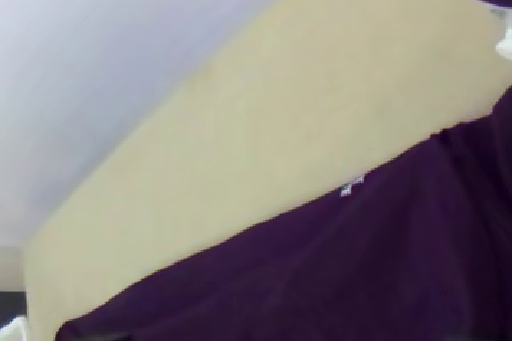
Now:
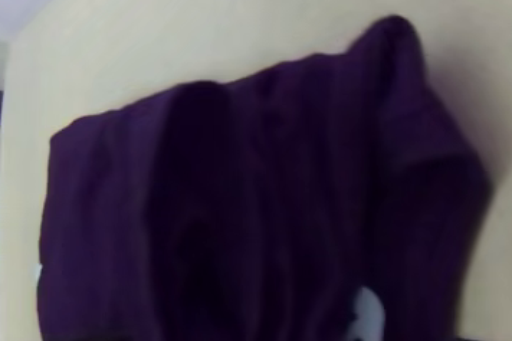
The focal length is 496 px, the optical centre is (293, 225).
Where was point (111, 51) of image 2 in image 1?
[125, 241]
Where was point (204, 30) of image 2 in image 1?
[189, 219]
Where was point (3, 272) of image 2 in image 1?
out of view
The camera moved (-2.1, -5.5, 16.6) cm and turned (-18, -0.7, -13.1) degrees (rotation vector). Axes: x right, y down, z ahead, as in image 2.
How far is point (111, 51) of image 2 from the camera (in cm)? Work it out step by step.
Same point in image 1: (125, 241)
Lens distortion: too large to triangulate
Estimated depth: about 37.2 cm
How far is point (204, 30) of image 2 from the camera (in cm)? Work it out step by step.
Same point in image 1: (189, 219)
Lens distortion: too large to triangulate
Estimated depth: about 28.3 cm
